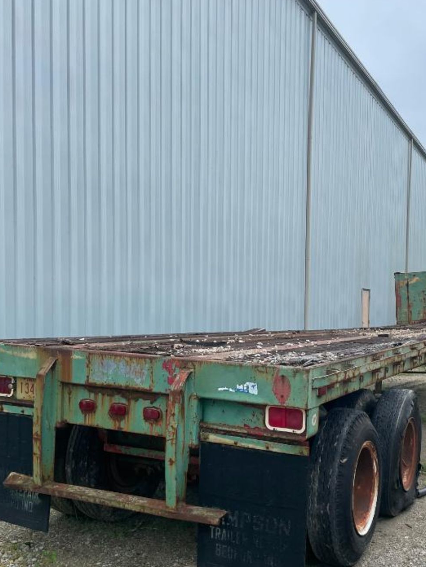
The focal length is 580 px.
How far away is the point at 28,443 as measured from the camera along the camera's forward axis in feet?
11.6

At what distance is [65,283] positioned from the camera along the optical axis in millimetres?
6941

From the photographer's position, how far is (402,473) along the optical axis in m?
4.47

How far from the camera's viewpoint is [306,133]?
12615mm

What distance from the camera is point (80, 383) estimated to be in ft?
10.8

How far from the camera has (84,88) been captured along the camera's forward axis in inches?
287

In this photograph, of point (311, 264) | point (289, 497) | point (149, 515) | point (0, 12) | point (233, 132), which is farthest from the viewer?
point (311, 264)

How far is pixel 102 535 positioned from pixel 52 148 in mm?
4539

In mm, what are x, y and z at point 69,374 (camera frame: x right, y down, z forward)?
(-824, 524, 3342)

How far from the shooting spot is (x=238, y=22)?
33.4 feet

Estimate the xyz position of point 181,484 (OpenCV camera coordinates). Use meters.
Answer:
(-0.16, 1.04, 2.94)

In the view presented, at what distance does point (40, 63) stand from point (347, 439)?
218 inches

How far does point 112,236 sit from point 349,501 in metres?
5.21

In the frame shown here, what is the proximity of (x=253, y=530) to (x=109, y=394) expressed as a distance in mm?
1083

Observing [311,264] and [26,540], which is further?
[311,264]

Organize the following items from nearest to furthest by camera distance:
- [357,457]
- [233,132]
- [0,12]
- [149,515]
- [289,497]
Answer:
[289,497] → [357,457] → [149,515] → [0,12] → [233,132]

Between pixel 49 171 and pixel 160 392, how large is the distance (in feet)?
14.7

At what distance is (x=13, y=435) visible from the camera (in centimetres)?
360

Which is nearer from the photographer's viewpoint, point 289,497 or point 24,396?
point 289,497

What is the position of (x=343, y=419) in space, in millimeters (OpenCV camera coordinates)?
(768, 803, 3341)

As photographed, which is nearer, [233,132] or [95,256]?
[95,256]

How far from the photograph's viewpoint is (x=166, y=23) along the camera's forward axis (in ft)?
28.0

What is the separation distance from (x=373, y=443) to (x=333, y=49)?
495 inches
